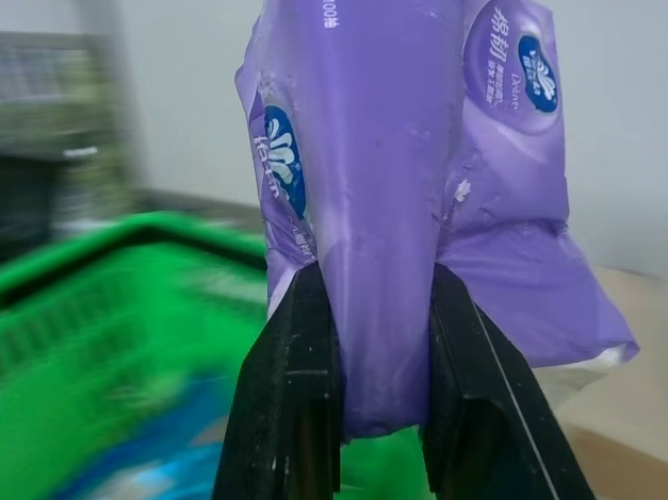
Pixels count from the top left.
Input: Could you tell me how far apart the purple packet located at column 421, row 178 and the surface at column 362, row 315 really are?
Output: 2.6 cm.
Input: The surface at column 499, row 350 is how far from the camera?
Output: 6.3 cm.
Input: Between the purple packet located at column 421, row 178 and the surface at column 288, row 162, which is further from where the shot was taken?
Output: The surface at column 288, row 162.
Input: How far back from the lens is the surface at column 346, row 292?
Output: 6.6 cm.
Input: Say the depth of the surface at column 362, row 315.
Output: 6.5 cm.
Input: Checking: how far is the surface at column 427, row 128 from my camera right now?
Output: 7.5 cm.
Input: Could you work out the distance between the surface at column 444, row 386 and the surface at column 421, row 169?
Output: 3.6 cm.
